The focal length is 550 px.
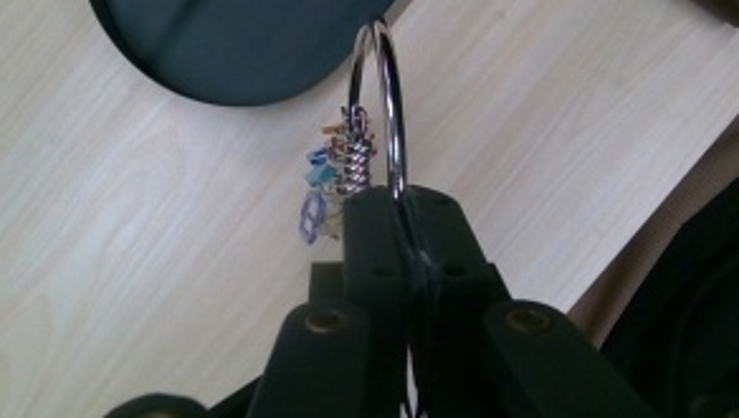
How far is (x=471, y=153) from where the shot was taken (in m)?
0.325

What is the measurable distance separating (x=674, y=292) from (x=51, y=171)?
1.362 feet

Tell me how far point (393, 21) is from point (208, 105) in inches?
4.49

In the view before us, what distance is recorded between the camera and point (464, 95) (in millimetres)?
319

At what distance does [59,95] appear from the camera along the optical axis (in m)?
0.294

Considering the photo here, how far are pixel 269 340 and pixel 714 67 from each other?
12.26 inches

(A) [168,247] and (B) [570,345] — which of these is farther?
(A) [168,247]

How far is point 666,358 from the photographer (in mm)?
392

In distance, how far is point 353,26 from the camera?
0.305 m

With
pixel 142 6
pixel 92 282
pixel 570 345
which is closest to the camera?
pixel 570 345

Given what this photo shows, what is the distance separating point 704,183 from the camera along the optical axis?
1.281 ft

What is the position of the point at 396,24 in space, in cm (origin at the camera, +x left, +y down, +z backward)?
(-1.4, -10.4, -30.8)

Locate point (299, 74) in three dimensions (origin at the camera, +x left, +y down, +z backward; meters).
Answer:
(0.040, -0.076, -0.306)

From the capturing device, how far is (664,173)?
1.110 ft

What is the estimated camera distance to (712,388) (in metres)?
0.385

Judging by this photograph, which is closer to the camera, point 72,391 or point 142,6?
point 142,6

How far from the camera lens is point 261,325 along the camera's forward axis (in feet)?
1.077

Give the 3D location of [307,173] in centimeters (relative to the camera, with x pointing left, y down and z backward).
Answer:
(3.6, -2.0, -31.3)

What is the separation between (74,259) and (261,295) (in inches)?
4.32

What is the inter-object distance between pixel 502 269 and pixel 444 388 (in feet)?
0.862

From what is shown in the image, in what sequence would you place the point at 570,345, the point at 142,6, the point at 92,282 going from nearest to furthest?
1. the point at 570,345
2. the point at 142,6
3. the point at 92,282

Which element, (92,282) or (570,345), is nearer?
(570,345)

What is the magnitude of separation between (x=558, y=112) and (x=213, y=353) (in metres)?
0.249
